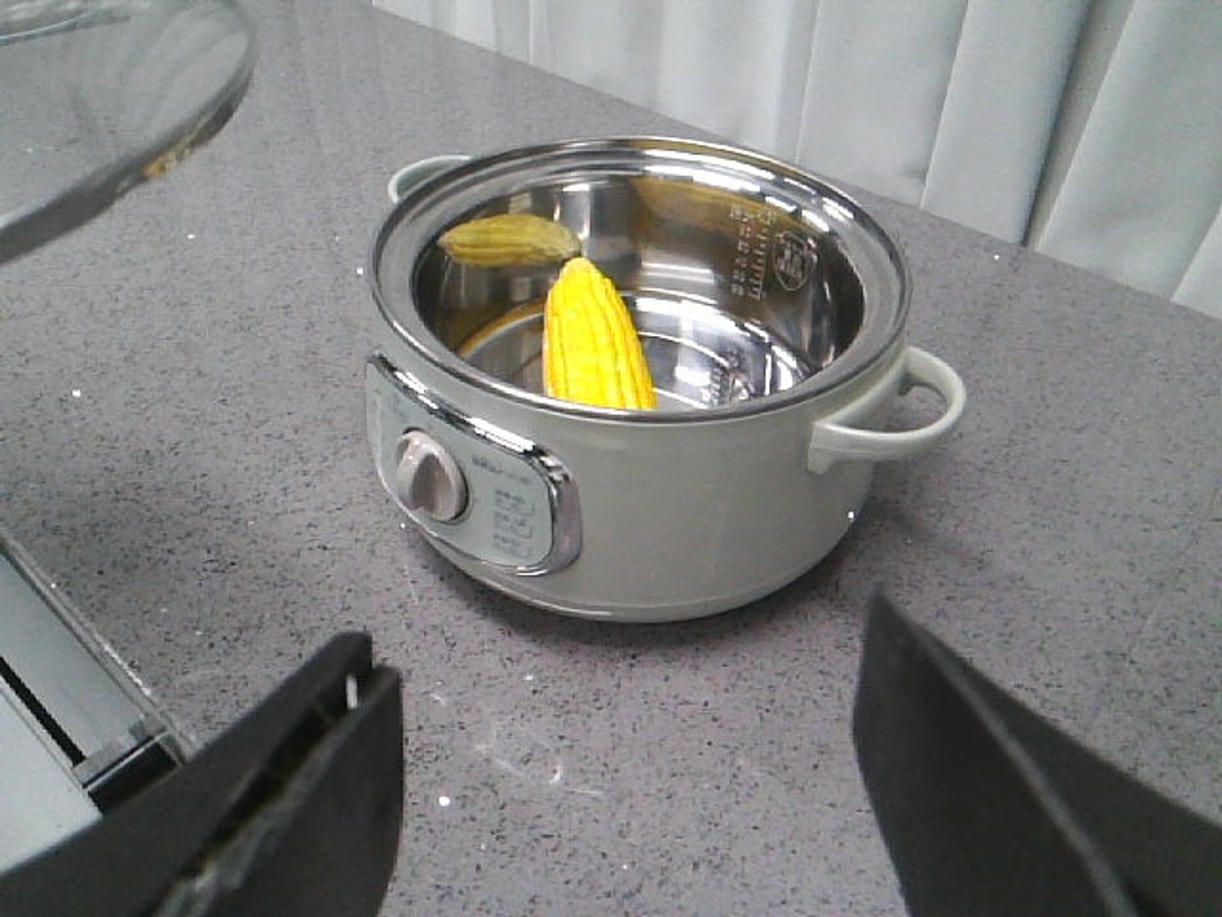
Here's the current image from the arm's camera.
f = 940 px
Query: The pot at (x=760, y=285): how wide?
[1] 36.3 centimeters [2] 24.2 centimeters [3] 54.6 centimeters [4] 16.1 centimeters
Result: [2] 24.2 centimeters
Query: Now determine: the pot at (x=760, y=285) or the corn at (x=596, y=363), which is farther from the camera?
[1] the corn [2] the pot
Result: [2] the pot
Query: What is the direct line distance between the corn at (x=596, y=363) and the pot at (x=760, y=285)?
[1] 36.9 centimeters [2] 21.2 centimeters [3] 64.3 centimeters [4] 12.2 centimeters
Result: [4] 12.2 centimeters
